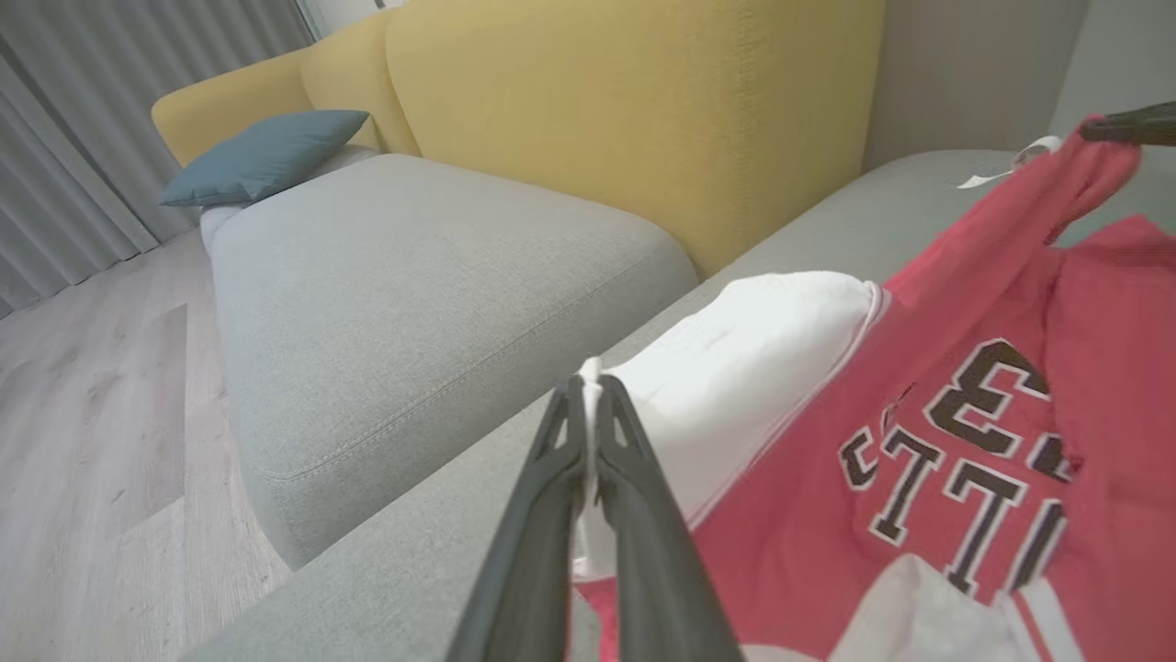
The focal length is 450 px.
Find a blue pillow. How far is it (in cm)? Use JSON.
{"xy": [263, 162], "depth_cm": 116.9}
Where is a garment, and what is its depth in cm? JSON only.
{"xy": [974, 456], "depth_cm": 20.6}
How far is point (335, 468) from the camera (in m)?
0.39
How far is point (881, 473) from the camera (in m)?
0.21
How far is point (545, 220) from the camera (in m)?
0.61
